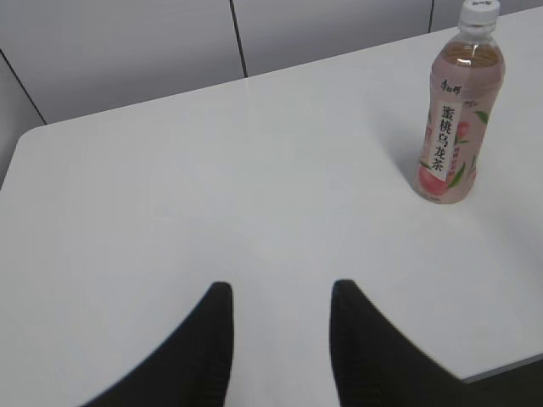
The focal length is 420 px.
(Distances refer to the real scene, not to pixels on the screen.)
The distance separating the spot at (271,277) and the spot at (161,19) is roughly 0.548m.
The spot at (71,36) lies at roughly 0.740m from the camera.
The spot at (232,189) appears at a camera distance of 0.552m.
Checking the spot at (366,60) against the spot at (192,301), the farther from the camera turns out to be the spot at (366,60).
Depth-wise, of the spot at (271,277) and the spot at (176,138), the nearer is the spot at (271,277).
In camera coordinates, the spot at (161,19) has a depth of 0.759m.
